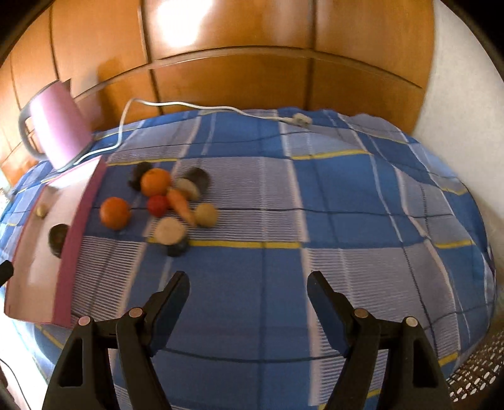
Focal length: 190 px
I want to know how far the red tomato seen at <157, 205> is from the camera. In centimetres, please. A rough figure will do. 20
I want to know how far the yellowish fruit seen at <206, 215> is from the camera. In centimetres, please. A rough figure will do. 19
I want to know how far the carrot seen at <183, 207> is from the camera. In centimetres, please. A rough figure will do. 21
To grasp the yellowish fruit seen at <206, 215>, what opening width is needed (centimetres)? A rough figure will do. 3
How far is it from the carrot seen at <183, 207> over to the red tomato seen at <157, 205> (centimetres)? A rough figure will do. 3
